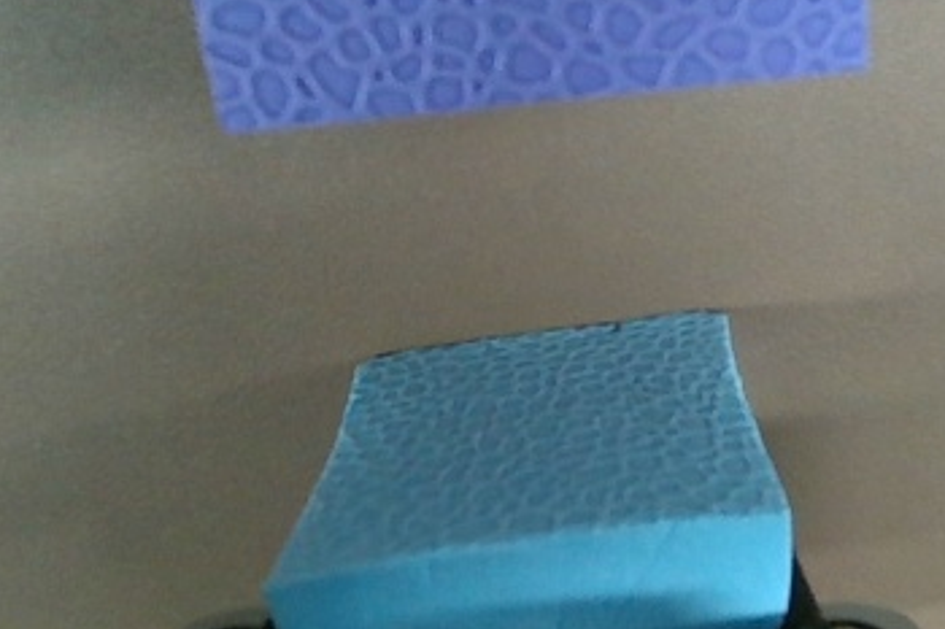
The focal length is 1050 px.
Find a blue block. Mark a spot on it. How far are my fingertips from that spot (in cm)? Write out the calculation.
Where the fingertips would meet: pixel (564, 562), depth ≈ 16.4 cm
Blue block: pixel (527, 595), depth ≈ 11.7 cm
Ahead = object depth - fingertip depth = 11.7 - 16.4 = -4.7 cm
Right of the fingertips ≈ -0.1 cm
Down from the fingertips ≈ -1.3 cm
Straight-line distance = sqrt(ahead^2 + right^2 + down^2) = sqrt((-4.7)^2 + (-0.1)^2 + (-1.3)^2) = 4.9 cm
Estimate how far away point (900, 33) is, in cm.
14.9
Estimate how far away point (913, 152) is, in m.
0.155
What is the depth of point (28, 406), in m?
0.163
